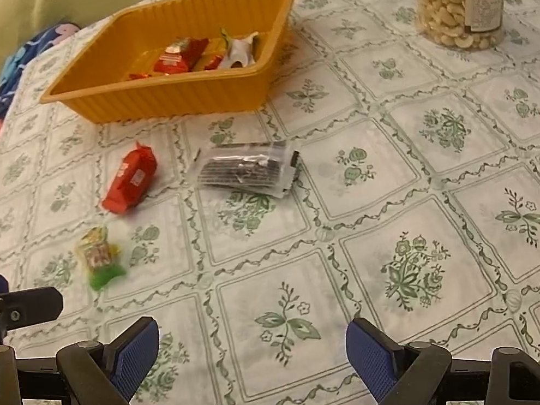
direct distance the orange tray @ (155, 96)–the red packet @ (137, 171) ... 9.3 centimeters
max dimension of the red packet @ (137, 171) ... 6.3 centimeters
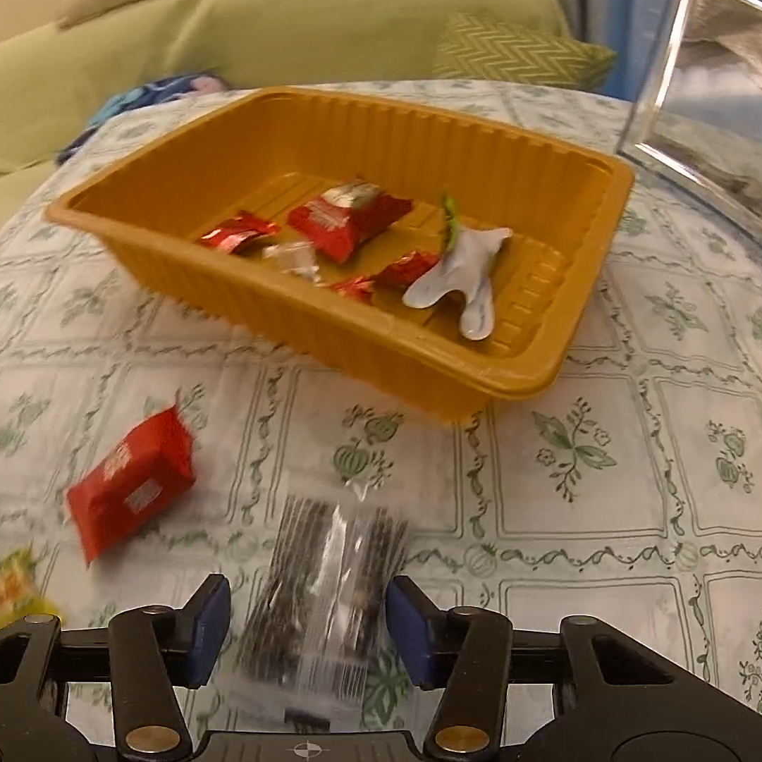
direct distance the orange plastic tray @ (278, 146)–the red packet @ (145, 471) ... 28.6 centimeters
